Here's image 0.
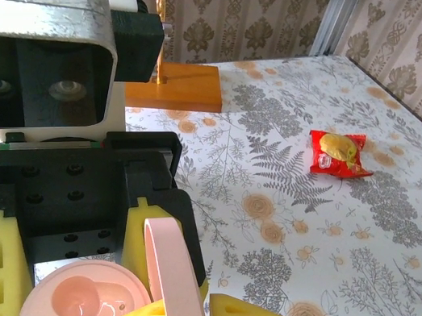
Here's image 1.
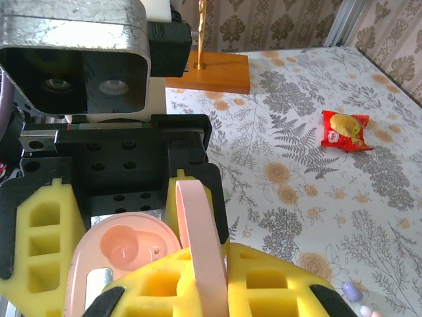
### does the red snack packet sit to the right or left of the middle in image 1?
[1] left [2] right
2

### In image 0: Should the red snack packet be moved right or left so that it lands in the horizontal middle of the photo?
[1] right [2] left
2

